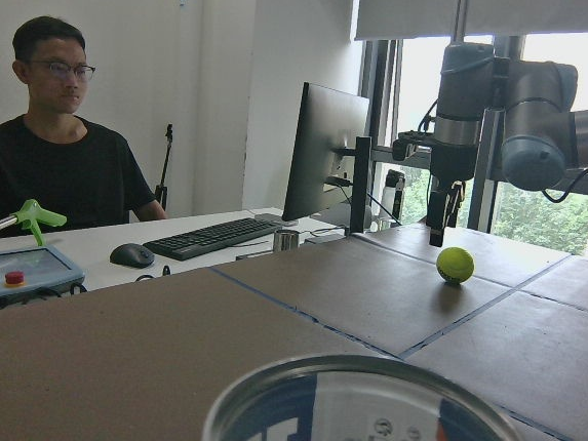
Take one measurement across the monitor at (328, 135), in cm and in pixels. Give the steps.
True size: about 31.4 cm
Opposite edges: (317, 211), (336, 90)
Size in pixels = sqrt((336 - 317)^2 + (211 - 90)^2) = 122 px
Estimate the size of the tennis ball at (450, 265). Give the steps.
True size: about 6.5 cm
Opposite edges: (436, 265), (473, 265)
Size in pixels = 473 - 436 = 37 px
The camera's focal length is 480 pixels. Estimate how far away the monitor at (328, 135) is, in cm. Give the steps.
Depth = focal length * true size / size in pixels = 480 * 31.4 / 122 = 123.5 cm
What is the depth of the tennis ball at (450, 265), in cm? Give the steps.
Depth = focal length * true size / size in pixels = 480 * 6.5 / 37 = 84.3 cm
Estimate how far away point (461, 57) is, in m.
0.66
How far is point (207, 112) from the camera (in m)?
2.59
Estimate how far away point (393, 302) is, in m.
0.76
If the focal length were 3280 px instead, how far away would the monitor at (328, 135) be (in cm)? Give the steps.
Depth = focal length * true size / size in pixels = 3280 * 31.4 / 122 = 844.2 cm
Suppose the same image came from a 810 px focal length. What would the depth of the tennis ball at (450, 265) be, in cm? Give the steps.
Depth = focal length * true size / size in pixels = 810 * 6.5 / 37 = 142.3 cm
